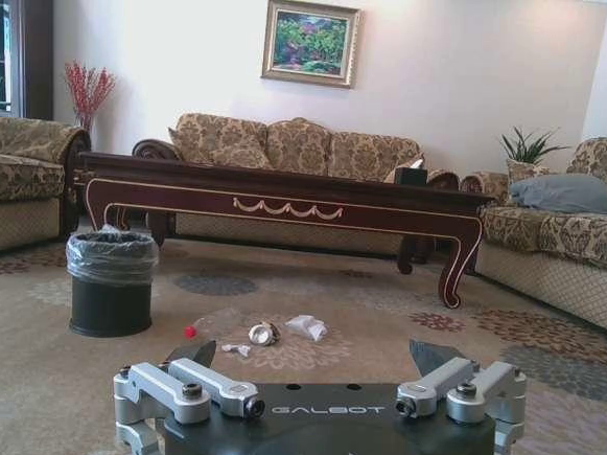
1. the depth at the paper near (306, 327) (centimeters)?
128.5 centimeters
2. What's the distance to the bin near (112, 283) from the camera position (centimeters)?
110.3 centimeters
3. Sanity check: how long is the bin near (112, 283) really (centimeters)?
31.7 centimeters
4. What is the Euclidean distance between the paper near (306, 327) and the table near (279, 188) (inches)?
25.6 inches
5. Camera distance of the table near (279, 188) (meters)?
1.691 meters
